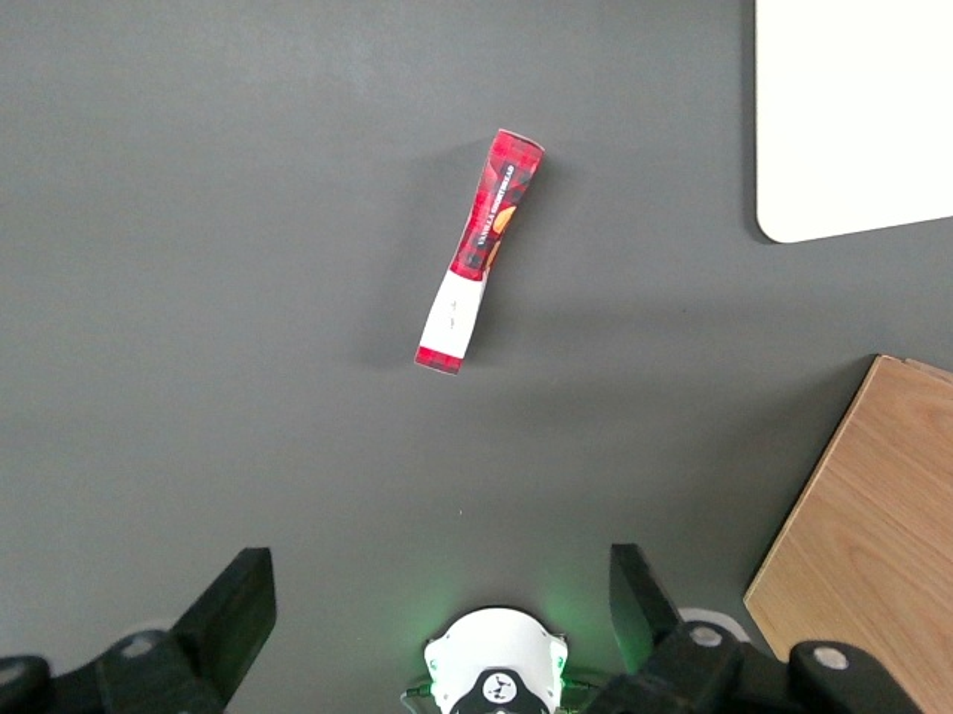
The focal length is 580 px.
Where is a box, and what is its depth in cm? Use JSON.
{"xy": [477, 253], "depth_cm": 54.1}
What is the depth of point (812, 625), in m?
0.597
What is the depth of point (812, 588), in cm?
60.6
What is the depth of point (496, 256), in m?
0.578
